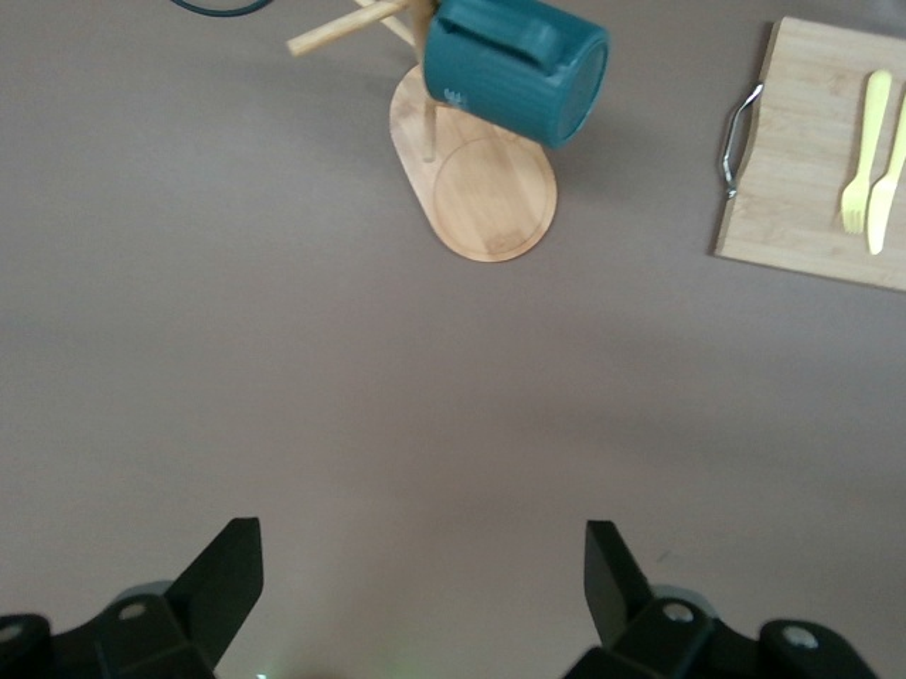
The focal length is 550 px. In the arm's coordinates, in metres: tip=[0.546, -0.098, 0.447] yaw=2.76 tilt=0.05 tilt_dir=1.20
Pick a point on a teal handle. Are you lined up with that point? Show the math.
Teal handle: at (499, 24)
Spot straight below the gripper: (448, 347)
Gap right in the picture ≈ 0.040 m
Gap up in the picture ≈ 0.226 m
Picture right, in the arm's axes = (cos(yaw), sin(yaw)) = (cos(2.76), sin(2.76)) = (-0.928, 0.372)
Picture up, in the arm's axes = (-sin(yaw), cos(yaw)) = (-0.372, -0.928)
Move = gap right × picture right + gap up × picture up = 0.040 × (-0.928, 0.372) + 0.226 × (-0.372, -0.928) = (-0.121, -0.195) m
New position = tip + move = (0.546, -0.098) + (-0.121, -0.195) = (0.425, -0.293) m
Distance to move = √((-0.121)² + (-0.195)²) = 0.229 m
Lined up (within 0.02 m)? 0.229 ≥ 0.02, so no
